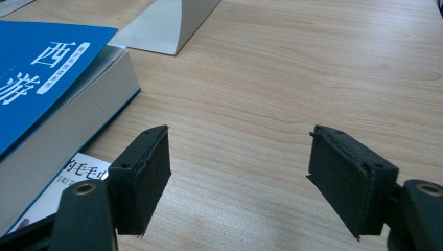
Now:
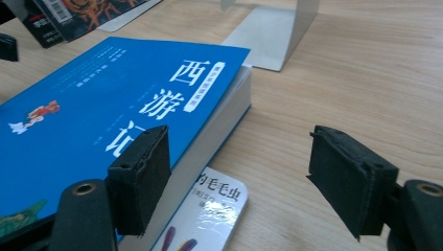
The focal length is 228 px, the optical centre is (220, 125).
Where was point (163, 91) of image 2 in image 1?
[20, 75]
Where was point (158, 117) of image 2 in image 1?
[5, 102]
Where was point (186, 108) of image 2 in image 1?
[39, 90]
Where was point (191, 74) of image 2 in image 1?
[55, 56]
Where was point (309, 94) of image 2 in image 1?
[199, 76]
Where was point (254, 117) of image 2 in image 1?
[142, 100]
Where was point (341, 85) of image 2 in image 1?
[230, 66]
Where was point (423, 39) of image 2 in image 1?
[305, 24]
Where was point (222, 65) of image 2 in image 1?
[86, 45]
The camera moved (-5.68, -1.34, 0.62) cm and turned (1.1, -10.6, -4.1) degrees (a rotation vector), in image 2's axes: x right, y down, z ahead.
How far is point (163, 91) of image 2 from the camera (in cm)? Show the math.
In image 1: (20, 75)
Lens distortion: small
Corrected for the turn = (20, 75) rotated by (-1.1, 10.6, 4.1) degrees = (89, 75)
Disparity in x = 89 − 163 = -74 px
Pixels from centre = 89 − 220 = -131 px
Depth = (focal length × move right − pixels from centre × move ahead) ÷ disparity = (228 × (-5.68) − (-131) × 0.62) ÷ (-74) = (-1295.04 − (-81.22)) ÷ (-74) = -1213.82 ÷ (-74) = 16.4 cm
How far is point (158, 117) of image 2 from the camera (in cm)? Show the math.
In image 1: (5, 102)
Lens distortion: small
Corrected for the turn = (5, 102) rotated by (-1.1, 10.6, 4.1) degrees = (75, 97)
Disparity in x = 75 − 158 = -83 px
Pixels from centre = 75 − 220 = -145 px
Depth = (focal length × move right − pixels from centre × move ahead) ÷ disparity = (228 × (-5.68) − (-145) × 0.62) ÷ (-83) = (-1295.04 − (-89.9)) ÷ (-83) = -1205.14 ÷ (-83) = 14.5 cm
